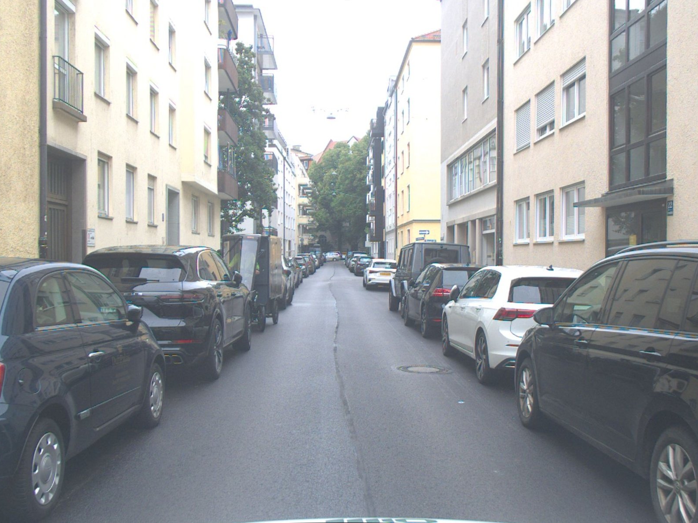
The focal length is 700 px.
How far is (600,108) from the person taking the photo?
15565 millimetres

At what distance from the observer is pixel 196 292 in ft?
27.3

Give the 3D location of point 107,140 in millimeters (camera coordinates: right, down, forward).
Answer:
(-6121, -2920, 17807)

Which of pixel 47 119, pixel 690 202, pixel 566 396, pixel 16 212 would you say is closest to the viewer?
pixel 566 396

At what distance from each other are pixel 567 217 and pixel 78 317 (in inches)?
604

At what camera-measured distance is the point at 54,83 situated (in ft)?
46.9

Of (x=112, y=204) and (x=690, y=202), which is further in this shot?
(x=112, y=204)

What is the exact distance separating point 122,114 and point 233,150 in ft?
64.4

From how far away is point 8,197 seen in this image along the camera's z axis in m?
12.2

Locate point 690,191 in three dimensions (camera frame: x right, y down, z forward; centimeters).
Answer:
(566, -111, 1171)

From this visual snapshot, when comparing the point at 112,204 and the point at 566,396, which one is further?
the point at 112,204

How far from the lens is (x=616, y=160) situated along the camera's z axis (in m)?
15.0

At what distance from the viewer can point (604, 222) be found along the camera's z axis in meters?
15.4

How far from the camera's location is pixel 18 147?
41.3 ft

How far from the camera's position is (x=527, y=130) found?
21562 millimetres

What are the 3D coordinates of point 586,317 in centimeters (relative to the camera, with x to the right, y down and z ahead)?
(199, 45, 589)

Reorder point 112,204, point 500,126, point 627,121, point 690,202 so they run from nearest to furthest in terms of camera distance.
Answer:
point 690,202 → point 627,121 → point 112,204 → point 500,126

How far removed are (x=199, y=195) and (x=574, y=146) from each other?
1789cm

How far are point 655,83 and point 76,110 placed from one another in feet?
40.5

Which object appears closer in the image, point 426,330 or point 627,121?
point 426,330

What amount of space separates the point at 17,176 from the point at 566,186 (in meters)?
12.8

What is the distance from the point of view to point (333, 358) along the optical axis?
10.7 m

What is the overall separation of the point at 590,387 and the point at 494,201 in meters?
21.0
